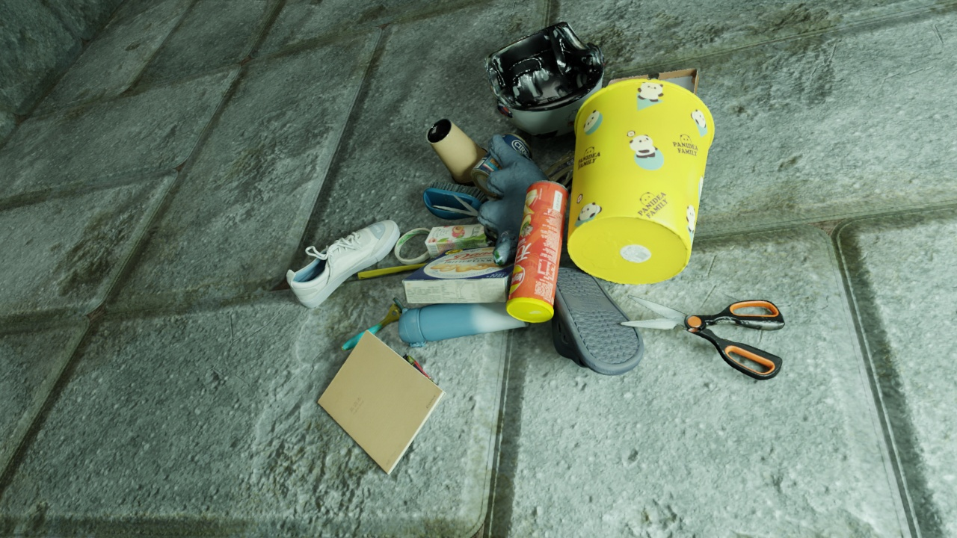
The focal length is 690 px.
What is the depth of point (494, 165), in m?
1.313
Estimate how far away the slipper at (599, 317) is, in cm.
103.6
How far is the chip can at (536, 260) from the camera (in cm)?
105.6
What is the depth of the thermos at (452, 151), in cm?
138.1
